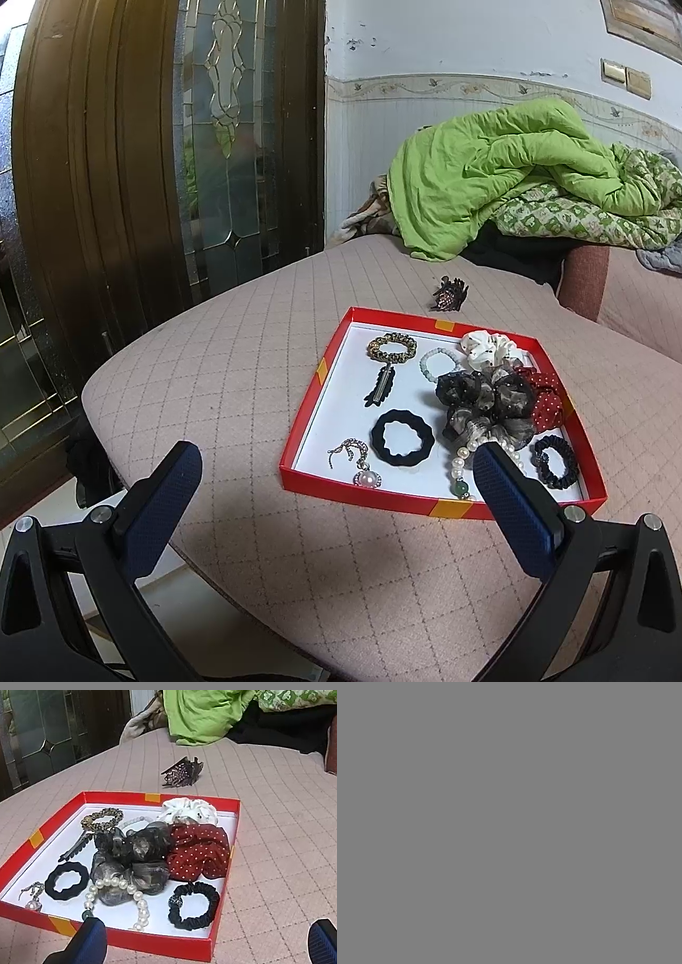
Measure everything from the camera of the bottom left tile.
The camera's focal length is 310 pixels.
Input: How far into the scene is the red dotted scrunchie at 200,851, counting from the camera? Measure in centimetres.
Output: About 32.7 centimetres.
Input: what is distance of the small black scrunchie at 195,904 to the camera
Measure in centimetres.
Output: 30.1 centimetres or so.
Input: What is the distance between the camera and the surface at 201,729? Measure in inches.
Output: The depth is 28.9 inches.
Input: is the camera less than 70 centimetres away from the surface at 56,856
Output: yes
